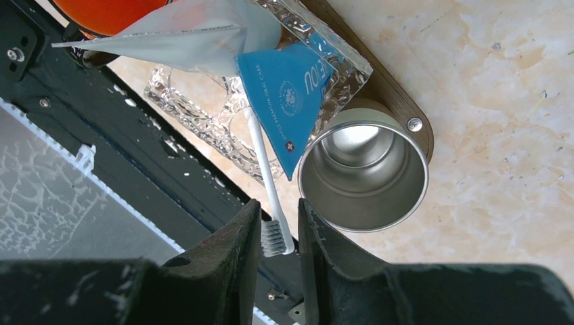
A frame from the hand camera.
| camera proximity the surface at <311, 21> vs the surface at <299, 269> | The surface at <311, 21>. |
| camera proximity the surface at <90, 137> vs the surface at <296, 118> | The surface at <296, 118>. |
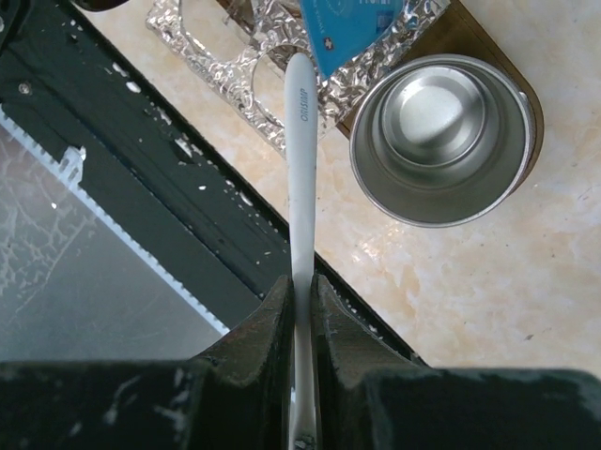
| camera proximity the surface at <49, 407> vs the surface at <597, 77> | The surface at <49, 407>. |
| camera proximity the surface at <597, 260> vs the surface at <446, 364> | The surface at <597, 260>. |
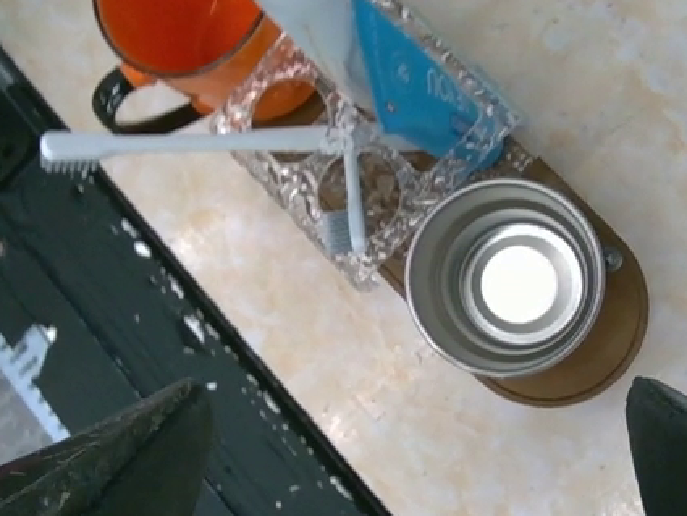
| camera proximity the surface at <518, 130> vs the surface at <385, 248> | The surface at <385, 248>. |
| camera proximity the surface at <68, 503> vs the surface at <484, 437> | The surface at <68, 503>. |
